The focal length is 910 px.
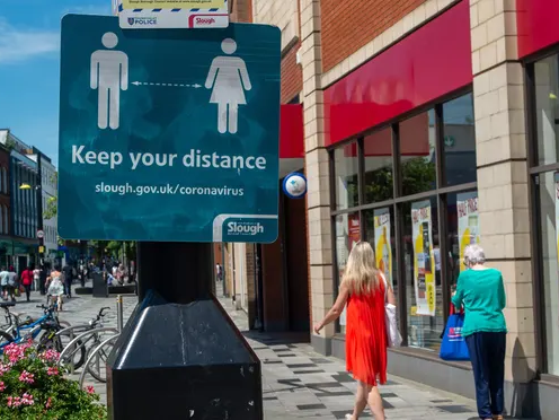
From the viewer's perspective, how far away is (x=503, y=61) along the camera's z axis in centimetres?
854

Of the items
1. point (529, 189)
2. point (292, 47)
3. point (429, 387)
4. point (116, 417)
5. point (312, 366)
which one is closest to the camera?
point (116, 417)

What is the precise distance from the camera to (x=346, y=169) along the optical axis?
1396 centimetres

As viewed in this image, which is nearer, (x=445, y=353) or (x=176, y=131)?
(x=176, y=131)

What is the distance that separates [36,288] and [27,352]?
54606mm

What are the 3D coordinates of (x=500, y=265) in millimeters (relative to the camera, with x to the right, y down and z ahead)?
(2116, 533, 8641)

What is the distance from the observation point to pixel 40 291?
53929 millimetres

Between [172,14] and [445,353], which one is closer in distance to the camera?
[172,14]

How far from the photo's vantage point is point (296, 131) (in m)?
15.7

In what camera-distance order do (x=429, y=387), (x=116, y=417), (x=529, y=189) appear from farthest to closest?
(x=429, y=387) > (x=529, y=189) > (x=116, y=417)

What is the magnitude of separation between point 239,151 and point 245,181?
3.6 inches

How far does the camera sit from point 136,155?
2.69 m

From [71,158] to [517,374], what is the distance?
262 inches

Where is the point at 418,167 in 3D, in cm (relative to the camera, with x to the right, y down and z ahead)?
(173, -52, 1121)

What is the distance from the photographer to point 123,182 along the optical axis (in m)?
2.68

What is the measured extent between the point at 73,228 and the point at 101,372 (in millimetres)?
9880

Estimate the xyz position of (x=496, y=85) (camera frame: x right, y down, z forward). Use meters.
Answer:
(2.08, -1.20, 8.68)

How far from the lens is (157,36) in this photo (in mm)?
2716

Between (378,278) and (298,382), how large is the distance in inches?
158

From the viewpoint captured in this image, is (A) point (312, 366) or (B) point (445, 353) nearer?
(B) point (445, 353)

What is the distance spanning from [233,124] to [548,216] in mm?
6117

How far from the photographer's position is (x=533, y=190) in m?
8.43

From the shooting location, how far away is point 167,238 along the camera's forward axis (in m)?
2.69
